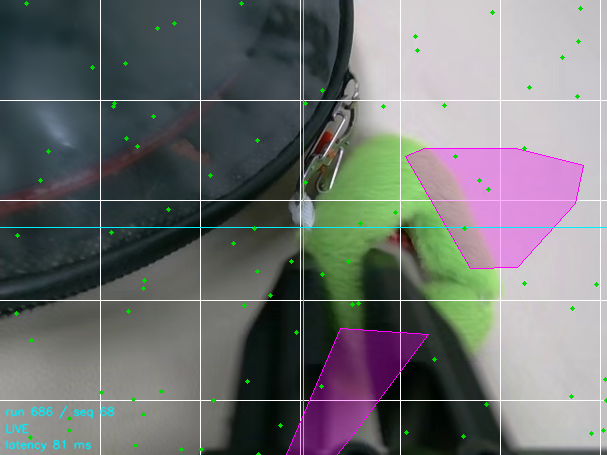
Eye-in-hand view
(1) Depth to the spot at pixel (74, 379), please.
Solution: 9.3 cm.
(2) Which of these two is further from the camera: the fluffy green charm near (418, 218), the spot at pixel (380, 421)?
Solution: The fluffy green charm near (418, 218).
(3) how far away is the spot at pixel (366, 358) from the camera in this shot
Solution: 7.4 cm.
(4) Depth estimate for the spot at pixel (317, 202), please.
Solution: 9.8 cm.
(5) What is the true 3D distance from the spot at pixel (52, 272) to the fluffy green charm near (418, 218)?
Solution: 8.8 cm.
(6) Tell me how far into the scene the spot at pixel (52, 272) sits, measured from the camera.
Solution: 7.2 cm.
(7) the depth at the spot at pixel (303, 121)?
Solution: 10.5 cm.
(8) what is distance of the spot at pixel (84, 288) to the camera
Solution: 7.2 cm.
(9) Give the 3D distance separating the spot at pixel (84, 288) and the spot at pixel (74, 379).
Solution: 3.7 cm.
